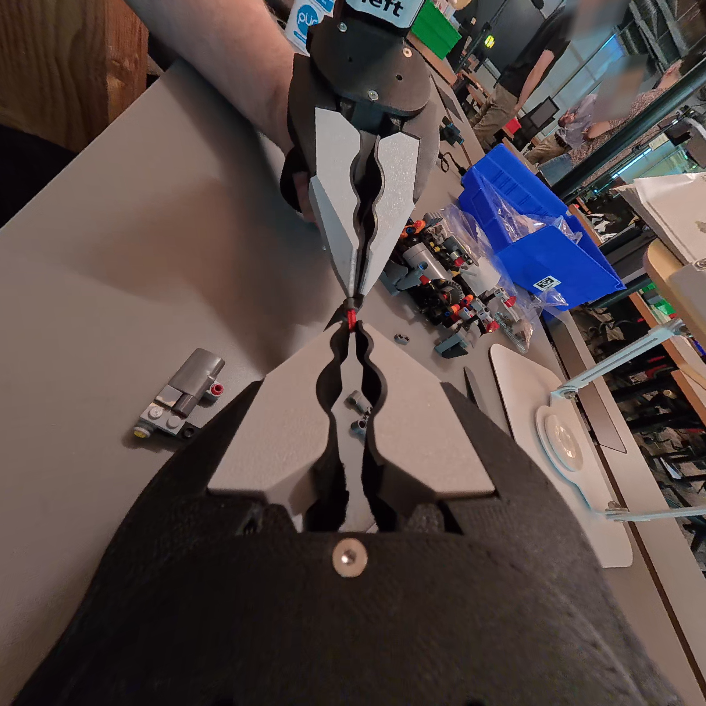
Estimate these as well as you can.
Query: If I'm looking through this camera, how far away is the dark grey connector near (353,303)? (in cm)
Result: 15.6
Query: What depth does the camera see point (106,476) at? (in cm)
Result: 12.0
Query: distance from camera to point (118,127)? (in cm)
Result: 20.3
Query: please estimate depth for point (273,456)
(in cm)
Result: 7.1
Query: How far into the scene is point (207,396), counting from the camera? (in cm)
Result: 15.1
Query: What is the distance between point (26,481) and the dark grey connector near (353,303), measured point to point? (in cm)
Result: 14.7
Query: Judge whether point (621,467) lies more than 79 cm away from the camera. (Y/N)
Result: N
